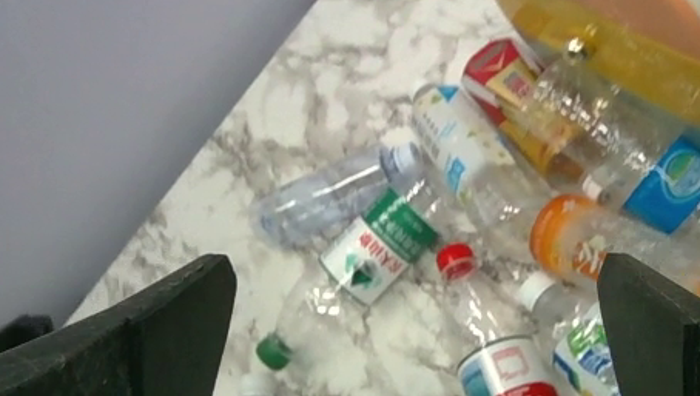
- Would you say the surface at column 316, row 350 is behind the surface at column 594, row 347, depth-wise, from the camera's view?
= Yes
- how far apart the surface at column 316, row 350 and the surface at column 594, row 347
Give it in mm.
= 284
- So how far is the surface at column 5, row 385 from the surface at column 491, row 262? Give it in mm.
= 519
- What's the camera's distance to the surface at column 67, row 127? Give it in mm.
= 803
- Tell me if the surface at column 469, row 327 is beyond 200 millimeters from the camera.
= Yes
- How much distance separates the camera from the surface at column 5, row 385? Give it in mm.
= 84
